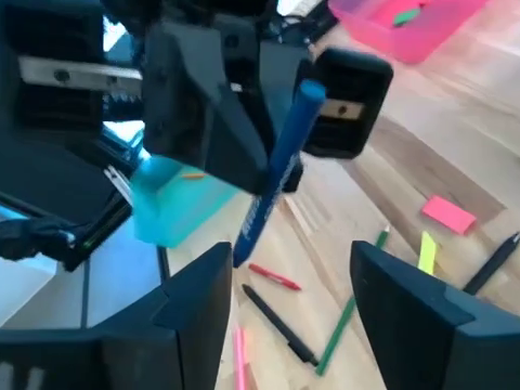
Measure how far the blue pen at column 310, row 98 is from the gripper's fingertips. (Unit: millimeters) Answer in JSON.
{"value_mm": 47}
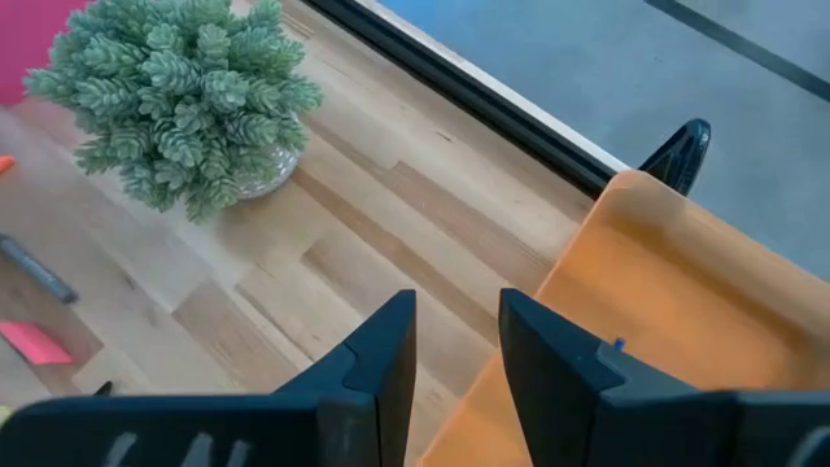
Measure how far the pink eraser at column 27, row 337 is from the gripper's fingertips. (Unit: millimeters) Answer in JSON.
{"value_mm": 334}
